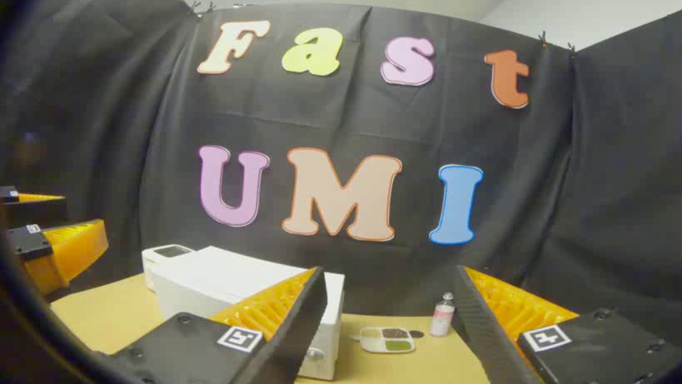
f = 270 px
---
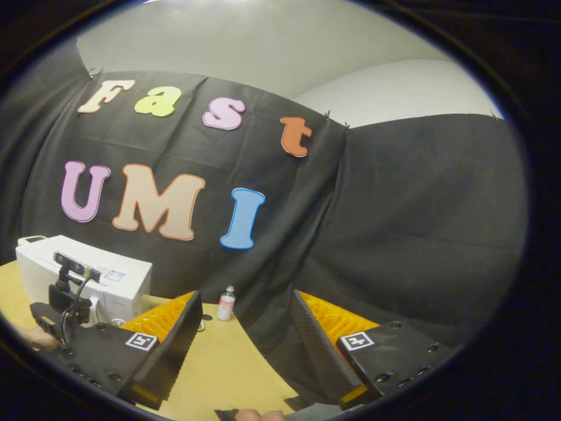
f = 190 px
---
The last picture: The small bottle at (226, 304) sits 673 millimetres from the camera.
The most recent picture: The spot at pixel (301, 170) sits 1018 millimetres from the camera.
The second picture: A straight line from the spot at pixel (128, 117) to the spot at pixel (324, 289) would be 1341 millimetres long.
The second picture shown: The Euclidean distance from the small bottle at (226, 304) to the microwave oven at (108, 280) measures 501 millimetres.
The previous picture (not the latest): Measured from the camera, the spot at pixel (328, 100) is 853 millimetres away.
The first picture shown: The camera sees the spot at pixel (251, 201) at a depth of 887 millimetres.
